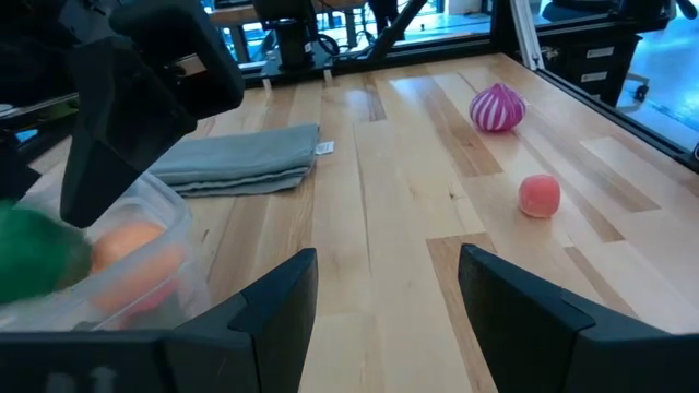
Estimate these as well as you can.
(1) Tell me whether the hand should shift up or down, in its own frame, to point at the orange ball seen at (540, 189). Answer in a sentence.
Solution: In the gripper's frame, the vertical direction toward the orange ball seen at (540, 189) is down.
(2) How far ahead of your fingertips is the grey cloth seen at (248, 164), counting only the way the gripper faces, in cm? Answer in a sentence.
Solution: The forward distance from the fingertips along the tool axis to the grey cloth seen at (248, 164) is 26.6 cm.
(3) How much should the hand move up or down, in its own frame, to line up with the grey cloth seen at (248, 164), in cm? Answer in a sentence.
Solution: The TCP, moving up or down in the gripper's frame to center on the grey cloth seen at (248, 164), needs to go 3.6 cm down.
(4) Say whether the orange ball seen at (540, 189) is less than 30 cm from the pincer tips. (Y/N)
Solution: Y
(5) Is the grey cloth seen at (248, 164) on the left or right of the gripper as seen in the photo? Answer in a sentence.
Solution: To grasp the grey cloth seen at (248, 164), the jaws have to slide left.
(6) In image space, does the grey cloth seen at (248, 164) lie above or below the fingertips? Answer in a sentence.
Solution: The grey cloth seen at (248, 164) appears above the fingertips in the photo.
